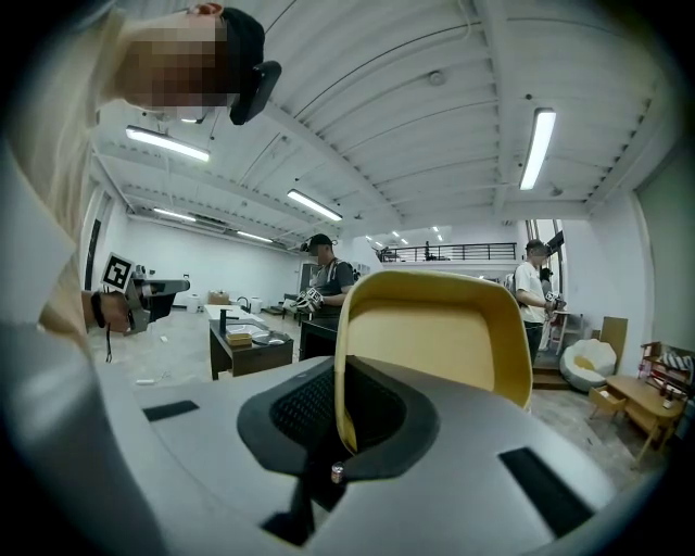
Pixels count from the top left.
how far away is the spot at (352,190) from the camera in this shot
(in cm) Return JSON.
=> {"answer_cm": 277}
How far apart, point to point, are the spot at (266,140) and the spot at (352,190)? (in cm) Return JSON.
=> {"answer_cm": 161}
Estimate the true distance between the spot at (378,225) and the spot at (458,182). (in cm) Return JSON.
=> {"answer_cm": 219}
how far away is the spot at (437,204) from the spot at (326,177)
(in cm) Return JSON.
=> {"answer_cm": 214}
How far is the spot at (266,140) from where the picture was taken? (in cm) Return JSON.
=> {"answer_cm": 166}
